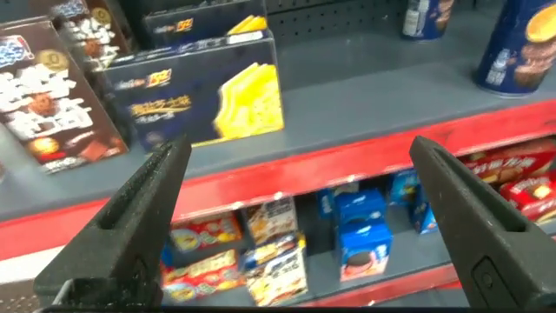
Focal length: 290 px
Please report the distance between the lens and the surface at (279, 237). 0.532 m
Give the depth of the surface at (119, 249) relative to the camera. 0.071 m
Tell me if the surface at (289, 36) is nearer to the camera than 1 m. yes
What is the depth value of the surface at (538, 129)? 0.346 m
